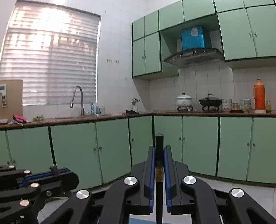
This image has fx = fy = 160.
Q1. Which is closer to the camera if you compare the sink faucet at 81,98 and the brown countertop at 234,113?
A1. the brown countertop

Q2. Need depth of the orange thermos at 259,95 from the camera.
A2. around 1.17 m

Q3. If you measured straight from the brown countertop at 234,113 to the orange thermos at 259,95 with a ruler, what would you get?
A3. around 0.32 m

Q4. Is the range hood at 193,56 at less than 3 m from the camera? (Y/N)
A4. Y

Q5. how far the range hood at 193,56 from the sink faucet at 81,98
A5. around 1.50 m

